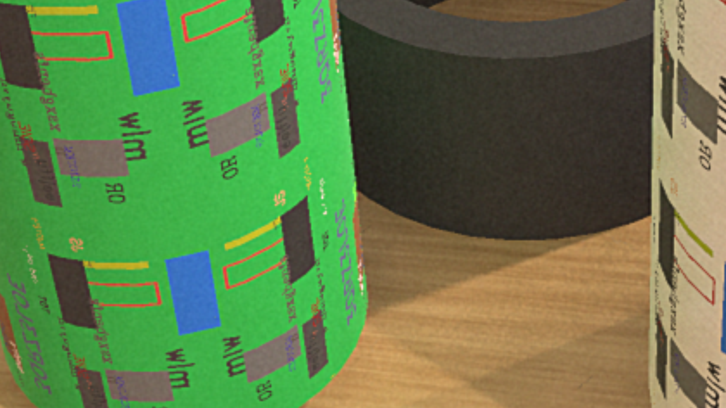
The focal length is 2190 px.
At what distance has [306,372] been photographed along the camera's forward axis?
1.340ft

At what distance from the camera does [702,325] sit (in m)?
0.36

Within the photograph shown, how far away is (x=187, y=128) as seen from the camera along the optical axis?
357 millimetres

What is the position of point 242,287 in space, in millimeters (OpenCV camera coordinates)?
(-21, 15, 384)

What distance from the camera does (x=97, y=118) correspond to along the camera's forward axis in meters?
0.35

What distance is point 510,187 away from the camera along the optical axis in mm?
440

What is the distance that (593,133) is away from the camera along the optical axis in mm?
431

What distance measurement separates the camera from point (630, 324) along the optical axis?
43.0cm

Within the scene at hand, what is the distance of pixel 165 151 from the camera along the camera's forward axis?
359mm

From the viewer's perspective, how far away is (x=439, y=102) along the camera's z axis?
0.43m

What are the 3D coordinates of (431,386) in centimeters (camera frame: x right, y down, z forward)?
(1.3, 3.5, 42.2)
